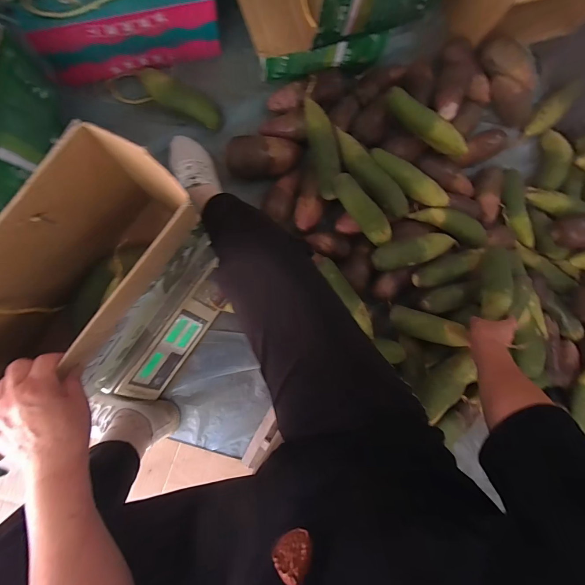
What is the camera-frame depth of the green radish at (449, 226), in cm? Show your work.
Edge pixels: (416, 211), (485, 244)
Physical span parallel to the image plane ≈ 17.2 cm
Span in the image = √((485 − 416)² + (244 − 211)²) = 76 px
Focal length ≈ 310 px
Depth = focal length × physical span / span in the image = 310 × 17.2 / 76 = 70.2 cm
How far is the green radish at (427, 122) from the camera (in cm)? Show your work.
Edge pixels: (386, 93), (465, 154)
Physical span parallel to the image plane ≈ 22.1 cm
Span in the image = √((465 − 386)² + (154 − 93)²) = 100 px
Depth = focal length × physical span / span in the image = 310 × 22.1 / 100 = 68.5 cm
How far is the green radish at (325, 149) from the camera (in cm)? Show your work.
Edge pixels: (313, 100), (330, 200)
Physical span parallel to the image plane ≈ 20.7 cm
Span in the image = √((330 − 313)² + (200 − 100)²) = 101 px
Depth = focal length × physical span / span in the image = 310 × 20.7 / 101 = 63.5 cm
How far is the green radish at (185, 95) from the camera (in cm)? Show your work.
Edge pixels: (138, 75), (222, 120)
Physical span parallel to the image plane ≈ 19.8 cm
Span in the image = √((222 − 138)² + (120 − 75)²) = 95 px
Depth = focal length × physical span / span in the image = 310 × 19.8 / 95 = 64.6 cm
